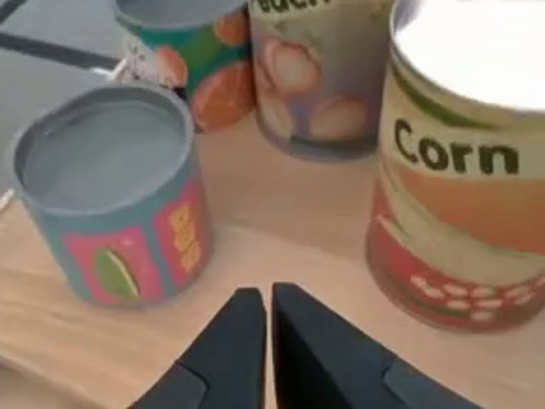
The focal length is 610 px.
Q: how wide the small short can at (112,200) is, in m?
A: 0.056 m.
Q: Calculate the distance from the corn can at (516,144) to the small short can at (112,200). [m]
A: 0.121 m.
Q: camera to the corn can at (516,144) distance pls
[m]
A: 0.141 m.
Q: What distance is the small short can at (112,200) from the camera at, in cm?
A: 20.3 cm.
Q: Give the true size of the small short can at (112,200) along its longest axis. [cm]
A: 8.2 cm.
